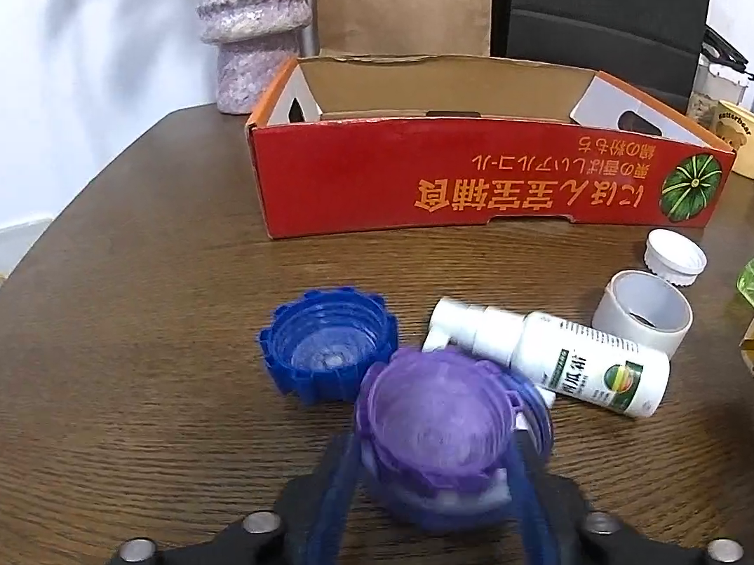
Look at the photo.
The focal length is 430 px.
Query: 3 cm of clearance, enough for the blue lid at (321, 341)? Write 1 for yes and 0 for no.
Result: 0
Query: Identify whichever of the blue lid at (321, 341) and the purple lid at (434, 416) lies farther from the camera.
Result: blue lid
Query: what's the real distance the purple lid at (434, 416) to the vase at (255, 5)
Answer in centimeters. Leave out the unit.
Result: 43.9
